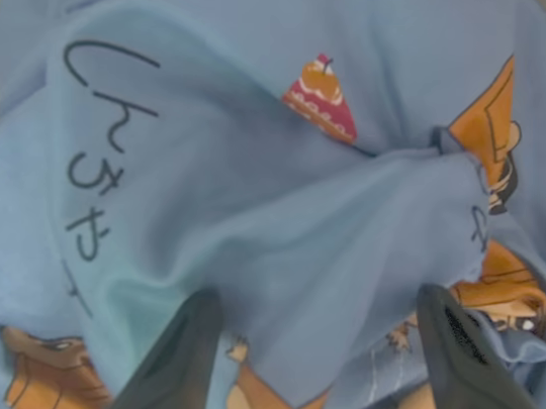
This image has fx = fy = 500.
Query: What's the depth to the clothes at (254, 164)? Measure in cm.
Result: Estimated at 9.8 cm.
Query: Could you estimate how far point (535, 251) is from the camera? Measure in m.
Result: Close to 0.124 m.
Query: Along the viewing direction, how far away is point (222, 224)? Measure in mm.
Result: About 91 mm.
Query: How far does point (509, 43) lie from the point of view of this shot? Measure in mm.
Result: About 110 mm.
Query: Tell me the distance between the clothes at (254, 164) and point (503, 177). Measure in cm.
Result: I get 6.7 cm.
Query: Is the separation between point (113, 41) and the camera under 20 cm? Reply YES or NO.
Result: YES
